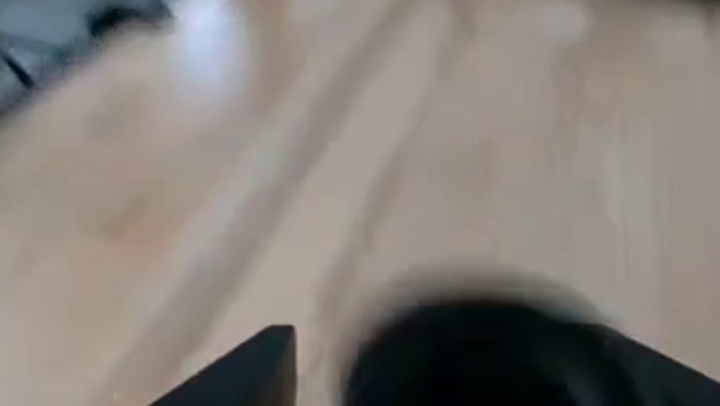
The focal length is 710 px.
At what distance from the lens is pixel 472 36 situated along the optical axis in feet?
1.83

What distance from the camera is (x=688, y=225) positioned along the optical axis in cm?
37.4

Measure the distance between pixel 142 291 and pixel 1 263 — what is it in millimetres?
71

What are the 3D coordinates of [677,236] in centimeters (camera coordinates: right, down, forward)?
(16.6, 1.8, 36.5)

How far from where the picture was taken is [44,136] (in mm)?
410

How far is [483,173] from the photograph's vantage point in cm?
40.4

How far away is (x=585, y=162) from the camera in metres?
0.42

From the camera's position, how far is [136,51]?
50.5 cm

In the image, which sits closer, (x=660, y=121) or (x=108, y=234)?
(x=108, y=234)

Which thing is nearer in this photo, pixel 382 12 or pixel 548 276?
pixel 548 276

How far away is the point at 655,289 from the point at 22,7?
49.1 centimetres

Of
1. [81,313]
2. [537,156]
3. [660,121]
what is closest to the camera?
[81,313]

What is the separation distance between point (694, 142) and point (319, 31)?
281 mm

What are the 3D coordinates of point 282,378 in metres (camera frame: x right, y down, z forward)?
(-0.010, 0.023, 0.091)

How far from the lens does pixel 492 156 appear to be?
0.42m

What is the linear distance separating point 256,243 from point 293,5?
30.6 centimetres

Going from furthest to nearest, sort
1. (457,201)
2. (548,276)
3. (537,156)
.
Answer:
(537,156), (457,201), (548,276)

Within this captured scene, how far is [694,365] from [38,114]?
38.4 cm

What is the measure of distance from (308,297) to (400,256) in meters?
0.05

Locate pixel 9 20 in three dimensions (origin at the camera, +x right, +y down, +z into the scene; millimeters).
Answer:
(-257, -134, 518)

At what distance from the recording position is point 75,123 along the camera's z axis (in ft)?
1.39

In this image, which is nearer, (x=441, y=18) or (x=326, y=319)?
(x=326, y=319)

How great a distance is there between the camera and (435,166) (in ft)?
1.33
